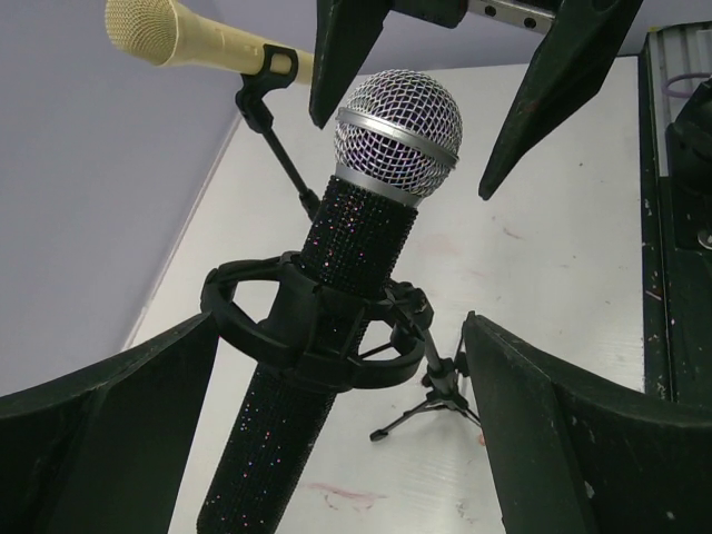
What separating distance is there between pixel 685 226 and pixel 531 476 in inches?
22.69

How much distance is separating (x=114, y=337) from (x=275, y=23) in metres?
0.646

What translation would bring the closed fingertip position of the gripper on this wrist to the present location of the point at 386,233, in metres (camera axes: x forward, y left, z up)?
(0.025, -0.017, 0.034)

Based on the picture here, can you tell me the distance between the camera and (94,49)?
2.002 feet

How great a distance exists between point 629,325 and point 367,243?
0.452 m

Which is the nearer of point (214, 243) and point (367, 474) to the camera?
point (367, 474)

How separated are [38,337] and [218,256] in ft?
0.890

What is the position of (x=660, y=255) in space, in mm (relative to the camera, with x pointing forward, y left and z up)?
(529, -370, 21)

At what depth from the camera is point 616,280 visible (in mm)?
525

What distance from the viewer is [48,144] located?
565mm

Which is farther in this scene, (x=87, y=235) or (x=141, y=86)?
(x=141, y=86)

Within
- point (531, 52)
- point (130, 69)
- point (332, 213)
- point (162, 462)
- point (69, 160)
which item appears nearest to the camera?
point (162, 462)

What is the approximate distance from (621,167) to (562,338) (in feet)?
0.879

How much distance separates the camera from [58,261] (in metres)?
0.590

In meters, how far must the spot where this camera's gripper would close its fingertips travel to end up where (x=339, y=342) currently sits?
0.026

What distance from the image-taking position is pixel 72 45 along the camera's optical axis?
583mm

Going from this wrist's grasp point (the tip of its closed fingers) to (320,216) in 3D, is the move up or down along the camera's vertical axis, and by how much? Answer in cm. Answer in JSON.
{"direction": "up", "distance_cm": 4.2}

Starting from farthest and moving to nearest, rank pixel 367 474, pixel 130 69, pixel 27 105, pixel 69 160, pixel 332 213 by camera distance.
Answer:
1. pixel 130 69
2. pixel 69 160
3. pixel 27 105
4. pixel 367 474
5. pixel 332 213

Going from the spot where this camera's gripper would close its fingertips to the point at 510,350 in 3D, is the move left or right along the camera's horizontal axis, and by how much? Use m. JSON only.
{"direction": "right", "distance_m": 0.044}

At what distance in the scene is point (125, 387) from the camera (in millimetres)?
90

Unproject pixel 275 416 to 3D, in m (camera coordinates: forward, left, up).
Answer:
(0.192, 0.037, -0.064)

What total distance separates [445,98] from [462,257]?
0.445 meters

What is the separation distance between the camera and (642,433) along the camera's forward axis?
0.058 m

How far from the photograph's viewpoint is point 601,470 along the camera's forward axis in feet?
0.221

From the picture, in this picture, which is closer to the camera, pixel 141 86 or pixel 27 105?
pixel 27 105

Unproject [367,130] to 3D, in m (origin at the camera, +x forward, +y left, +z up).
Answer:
(0.161, -0.003, 0.052)

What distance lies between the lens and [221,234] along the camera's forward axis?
0.749 m
